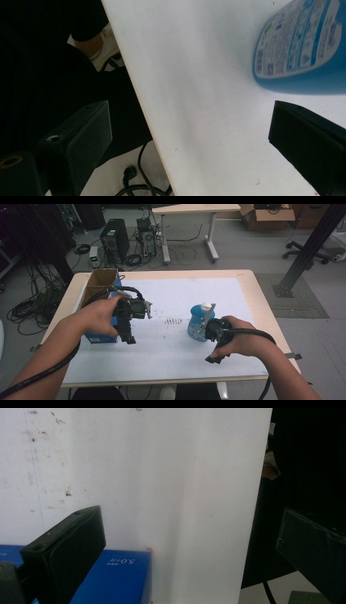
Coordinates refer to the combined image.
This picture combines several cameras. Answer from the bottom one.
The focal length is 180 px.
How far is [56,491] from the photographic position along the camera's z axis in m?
0.236

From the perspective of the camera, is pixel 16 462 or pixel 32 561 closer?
pixel 32 561

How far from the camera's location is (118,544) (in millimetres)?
257

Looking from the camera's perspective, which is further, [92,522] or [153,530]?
[153,530]

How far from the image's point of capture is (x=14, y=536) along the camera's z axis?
0.826 feet

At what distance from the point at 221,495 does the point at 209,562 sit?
0.105 meters

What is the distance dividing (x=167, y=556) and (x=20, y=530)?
21.3 cm

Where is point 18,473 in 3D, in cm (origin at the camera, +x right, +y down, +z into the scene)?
(-20.1, -4.3, 22.8)

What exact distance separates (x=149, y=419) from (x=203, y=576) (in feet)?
0.769

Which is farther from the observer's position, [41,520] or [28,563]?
[41,520]

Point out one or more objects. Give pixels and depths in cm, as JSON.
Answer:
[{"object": "blue box", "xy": [116, 579], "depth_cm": 19.5}]

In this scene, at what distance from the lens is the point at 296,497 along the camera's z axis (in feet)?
1.183

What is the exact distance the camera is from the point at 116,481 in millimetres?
233

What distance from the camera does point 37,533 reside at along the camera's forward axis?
0.822 ft

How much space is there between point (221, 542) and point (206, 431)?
6.04 inches

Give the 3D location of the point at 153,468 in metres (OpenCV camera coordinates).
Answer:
(-0.025, -0.048, 0.230)

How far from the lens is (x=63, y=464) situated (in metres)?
0.226

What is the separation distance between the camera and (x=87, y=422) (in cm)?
21.4
